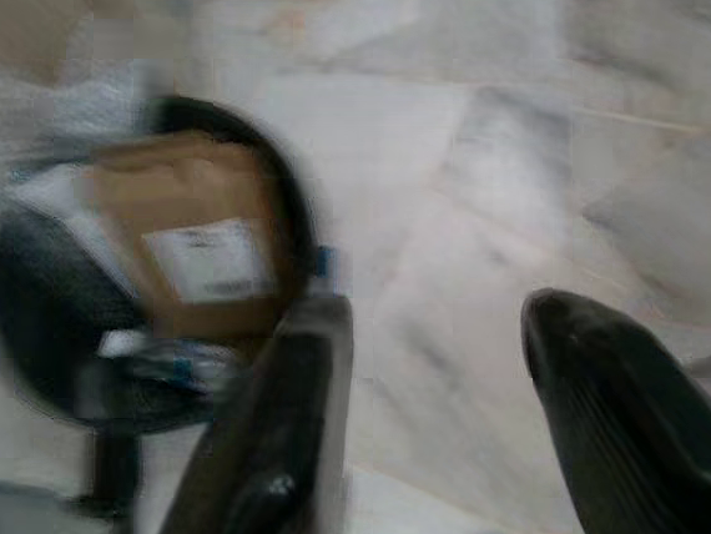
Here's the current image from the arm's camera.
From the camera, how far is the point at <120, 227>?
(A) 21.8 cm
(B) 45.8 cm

B

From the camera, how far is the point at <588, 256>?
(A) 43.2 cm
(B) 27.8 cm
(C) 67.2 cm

C

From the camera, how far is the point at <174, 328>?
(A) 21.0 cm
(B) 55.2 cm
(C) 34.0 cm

B

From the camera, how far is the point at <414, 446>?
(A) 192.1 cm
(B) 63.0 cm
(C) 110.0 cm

B

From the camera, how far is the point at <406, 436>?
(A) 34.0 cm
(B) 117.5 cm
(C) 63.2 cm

C

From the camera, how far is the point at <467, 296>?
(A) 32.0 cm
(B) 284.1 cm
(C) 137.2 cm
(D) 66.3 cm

D

